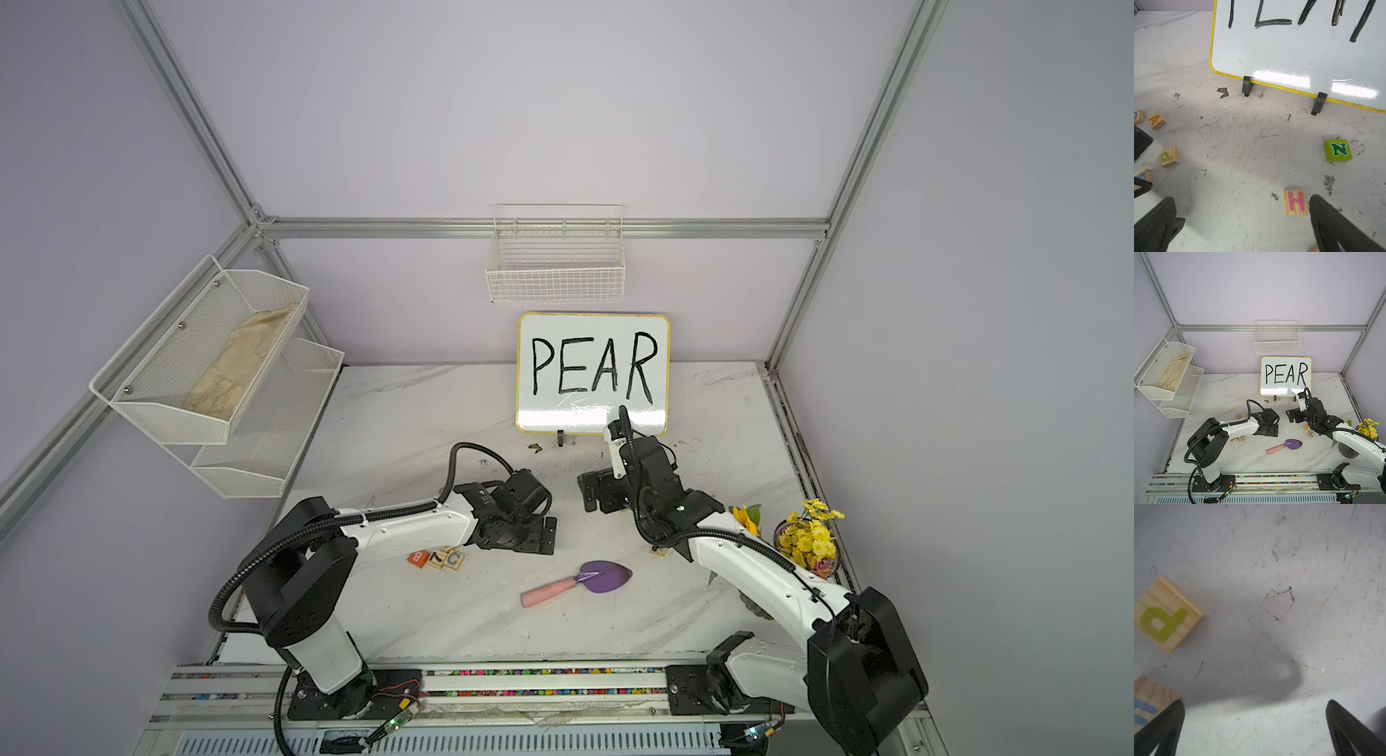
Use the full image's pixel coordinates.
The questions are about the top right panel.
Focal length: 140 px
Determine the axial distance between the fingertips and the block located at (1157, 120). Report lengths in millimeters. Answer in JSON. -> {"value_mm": 221}
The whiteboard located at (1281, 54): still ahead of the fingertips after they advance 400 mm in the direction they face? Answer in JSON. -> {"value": false}
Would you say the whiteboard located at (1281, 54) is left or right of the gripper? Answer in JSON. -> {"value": "right"}
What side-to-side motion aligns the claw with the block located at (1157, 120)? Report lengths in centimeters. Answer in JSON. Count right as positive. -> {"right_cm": -18.7}
